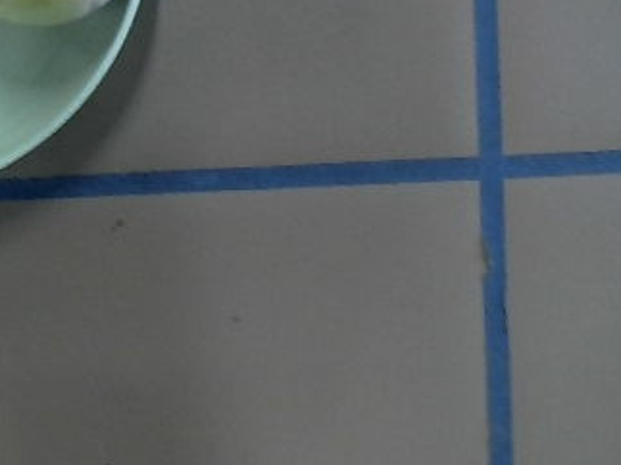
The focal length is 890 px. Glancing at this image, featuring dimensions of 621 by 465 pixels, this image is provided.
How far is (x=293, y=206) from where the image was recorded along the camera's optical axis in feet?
1.255

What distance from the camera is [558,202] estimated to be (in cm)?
38.7

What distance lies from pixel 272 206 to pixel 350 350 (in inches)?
2.77

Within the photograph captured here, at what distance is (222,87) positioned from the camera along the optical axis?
38.4cm

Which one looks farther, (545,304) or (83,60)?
(545,304)

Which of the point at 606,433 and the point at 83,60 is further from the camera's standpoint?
the point at 606,433

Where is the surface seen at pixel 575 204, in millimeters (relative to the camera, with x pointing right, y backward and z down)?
(112, -388, -12)

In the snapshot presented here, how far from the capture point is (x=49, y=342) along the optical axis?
37.5 centimetres

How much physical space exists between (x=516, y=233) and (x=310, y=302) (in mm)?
92

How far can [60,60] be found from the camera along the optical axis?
366mm

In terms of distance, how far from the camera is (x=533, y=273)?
386mm

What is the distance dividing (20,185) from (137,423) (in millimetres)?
115

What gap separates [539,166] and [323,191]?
9.2 cm

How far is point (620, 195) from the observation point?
15.30 inches

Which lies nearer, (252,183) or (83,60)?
(83,60)

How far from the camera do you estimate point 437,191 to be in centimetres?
38.5

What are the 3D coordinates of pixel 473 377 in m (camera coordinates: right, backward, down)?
(0.069, -0.383, 0.062)

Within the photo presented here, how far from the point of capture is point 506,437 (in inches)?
15.04

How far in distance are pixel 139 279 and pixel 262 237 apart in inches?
2.21

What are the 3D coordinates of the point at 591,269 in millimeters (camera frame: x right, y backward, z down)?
(118, -387, 16)

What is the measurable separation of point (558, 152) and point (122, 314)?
19.9 centimetres
